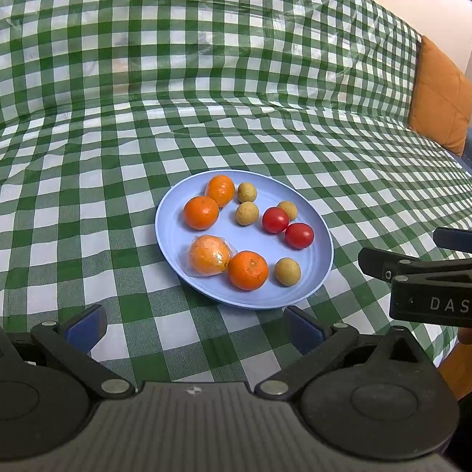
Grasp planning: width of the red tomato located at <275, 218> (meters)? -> 0.031 m
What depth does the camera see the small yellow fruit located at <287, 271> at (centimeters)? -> 26.1 cm
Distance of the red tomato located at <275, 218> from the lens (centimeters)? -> 30.6 cm
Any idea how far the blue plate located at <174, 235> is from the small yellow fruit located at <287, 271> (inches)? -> 5.0 in
